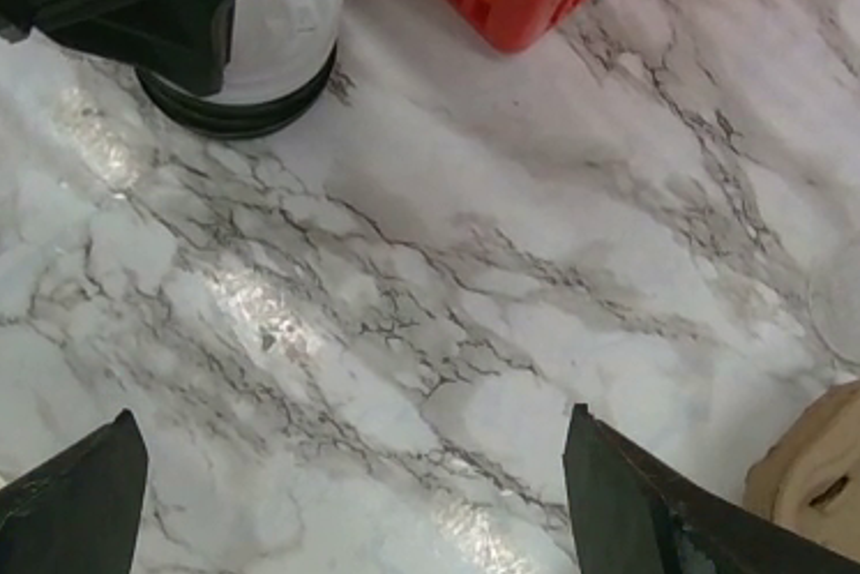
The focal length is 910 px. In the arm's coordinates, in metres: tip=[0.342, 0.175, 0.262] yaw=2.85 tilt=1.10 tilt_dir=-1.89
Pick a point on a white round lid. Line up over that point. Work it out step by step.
White round lid: pixel (287, 14)
Going straight down, the gripper lands at: (342, 498)
Offset right in the picture ≈ -0.024 m
Offset up in the picture ≈ 0.203 m
Picture right, in the arm's axes = (cos(yaw), sin(yaw)) = (cos(2.85), sin(2.85)) = (-0.958, 0.287)
Picture up, in the arm's axes = (-sin(yaw), cos(yaw)) = (-0.287, -0.958)
Move = offset right * picture right + offset up * picture up = -0.024 * (-0.958, 0.287) + 0.203 * (-0.287, -0.958) = (-0.035, -0.201) m
Goal = tip + move = (0.342, 0.175) + (-0.035, -0.201) = (0.307, -0.026) m
Length of the move = sqrt((-0.035)^2 + (-0.201)^2) = 0.204 m
Lined up before moving (within 0.02 m)? 0.204 >= 0.02, so no
